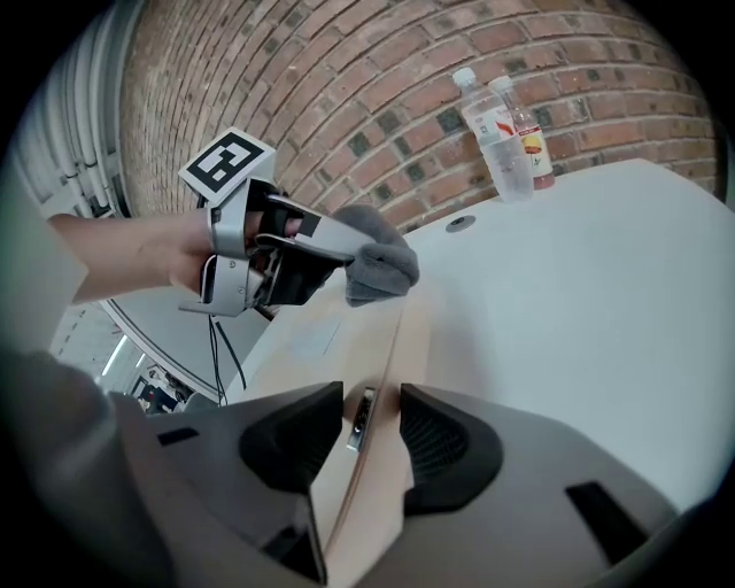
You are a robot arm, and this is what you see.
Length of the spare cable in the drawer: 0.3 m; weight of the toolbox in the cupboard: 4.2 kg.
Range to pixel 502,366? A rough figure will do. 11 centimeters
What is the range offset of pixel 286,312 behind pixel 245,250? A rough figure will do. 51 centimeters
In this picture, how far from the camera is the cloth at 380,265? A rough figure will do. 16 centimeters
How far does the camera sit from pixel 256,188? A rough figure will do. 10 centimeters
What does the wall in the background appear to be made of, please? Brick.
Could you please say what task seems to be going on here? Someone seems to be using hand-held grippers to handle a grey cloth, perhaps to wipe something on the table.
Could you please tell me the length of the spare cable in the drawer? 0.3 m.
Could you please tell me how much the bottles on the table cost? The photo can't show that.
